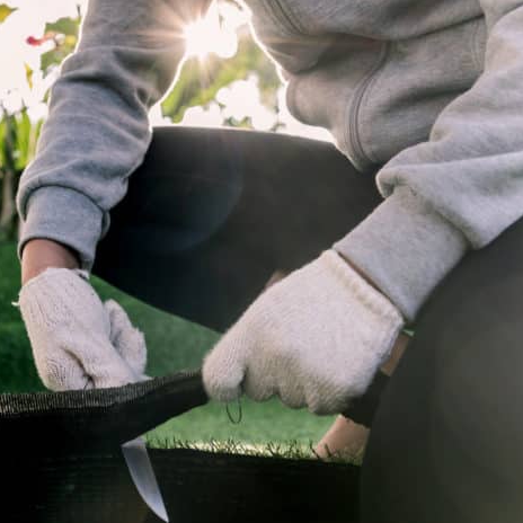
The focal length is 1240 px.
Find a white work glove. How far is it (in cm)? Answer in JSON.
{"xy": [307, 340], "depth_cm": 83.4}
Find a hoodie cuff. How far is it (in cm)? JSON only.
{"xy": [405, 249], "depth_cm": 83.7}
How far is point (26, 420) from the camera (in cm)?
82.0
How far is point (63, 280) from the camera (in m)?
1.023
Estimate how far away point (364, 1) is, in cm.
96.7
